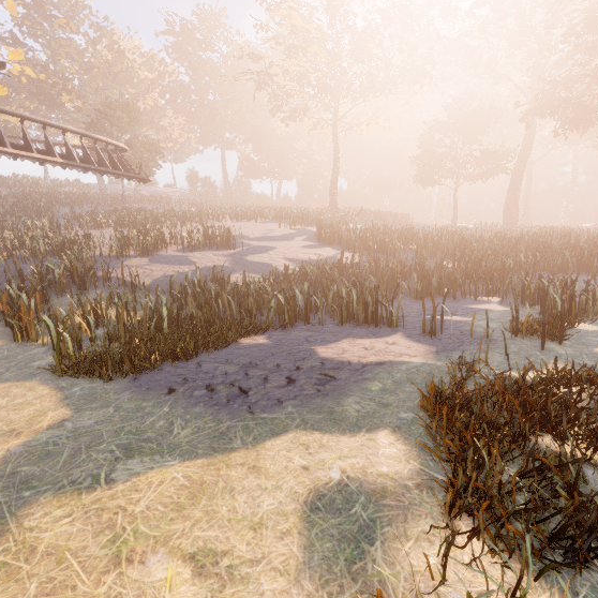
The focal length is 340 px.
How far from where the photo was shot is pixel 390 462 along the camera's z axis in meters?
3.73

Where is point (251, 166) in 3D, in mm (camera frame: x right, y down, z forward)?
(-8564, -24184, 63042)

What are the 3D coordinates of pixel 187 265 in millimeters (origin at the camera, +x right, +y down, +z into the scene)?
(-5370, -1630, 16819)

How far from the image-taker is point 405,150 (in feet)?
184

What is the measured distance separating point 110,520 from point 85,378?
4.23m

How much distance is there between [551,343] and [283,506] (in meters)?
7.15

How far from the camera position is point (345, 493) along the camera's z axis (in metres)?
3.32

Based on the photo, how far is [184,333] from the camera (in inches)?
346

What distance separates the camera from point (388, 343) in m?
7.95

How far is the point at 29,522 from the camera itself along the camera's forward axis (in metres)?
3.17

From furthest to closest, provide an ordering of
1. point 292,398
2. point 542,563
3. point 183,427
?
point 292,398 > point 183,427 > point 542,563

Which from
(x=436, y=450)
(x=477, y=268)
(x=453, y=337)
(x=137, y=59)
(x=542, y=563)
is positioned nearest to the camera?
(x=542, y=563)

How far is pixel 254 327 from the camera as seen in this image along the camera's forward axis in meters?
9.31

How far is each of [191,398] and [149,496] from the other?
2193mm

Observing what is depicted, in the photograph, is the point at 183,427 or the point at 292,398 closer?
the point at 183,427

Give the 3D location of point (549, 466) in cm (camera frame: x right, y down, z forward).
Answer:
(253, 169, 335)

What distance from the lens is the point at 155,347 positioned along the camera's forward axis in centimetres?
751

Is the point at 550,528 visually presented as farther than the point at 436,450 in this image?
No

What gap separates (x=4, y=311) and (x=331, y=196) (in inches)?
1170

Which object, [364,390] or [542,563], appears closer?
[542,563]

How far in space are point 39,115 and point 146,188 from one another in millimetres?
26764

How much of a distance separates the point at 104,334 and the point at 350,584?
8.56 meters

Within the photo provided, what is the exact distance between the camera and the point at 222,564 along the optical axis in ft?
8.73
